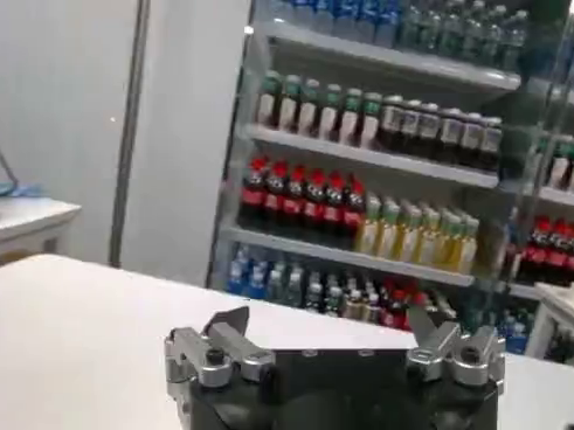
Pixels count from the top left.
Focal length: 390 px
The z-distance from the camera to the spot at pixel 278,129 is 135 cm.
In the real scene, the spot at pixel 278,129 and the spot at pixel 16,66 are separated by 150 cm, point to point.
The range from the camera to the spot at pixel 488,231 is 132 cm.
Of the spot at pixel 283,167 and the spot at pixel 16,66, the more distant from the viewpoint is the spot at pixel 16,66.
In this image, the depth of the spot at pixel 389,227 is roughly 135 cm.
The camera is separated from the spot at pixel 76,155 by 200 cm.
Measured from the camera, the spot at pixel 447,265 is 136 cm away.
